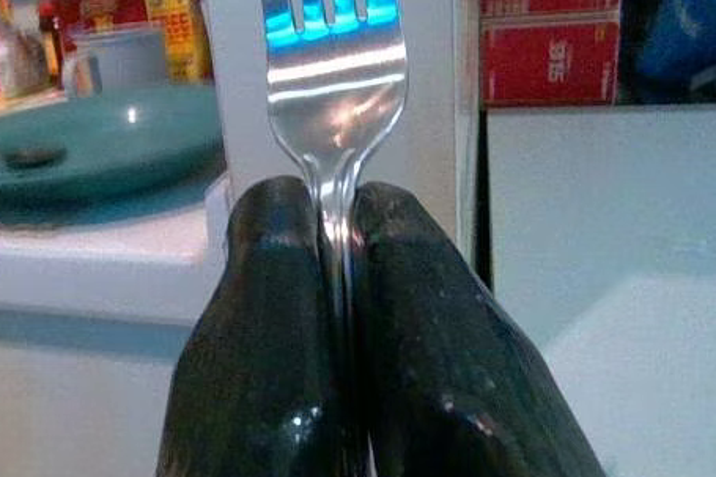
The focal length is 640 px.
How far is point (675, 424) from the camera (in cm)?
25.8
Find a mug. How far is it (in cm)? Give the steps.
Position in the image: (126, 55)
Edges: (63, 66), (164, 56)
Apparent size = sqrt((164 - 63)^2 + (66 - 56)^2) = 101 px
Physical size ≈ 8.6 cm
Depth = focal length * physical size / apparent size = 640 * 8.6 / 101 = 54.5 cm
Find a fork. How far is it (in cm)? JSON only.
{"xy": [335, 74], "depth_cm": 11.3}
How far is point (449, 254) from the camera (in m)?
0.072
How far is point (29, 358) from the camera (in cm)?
34.3
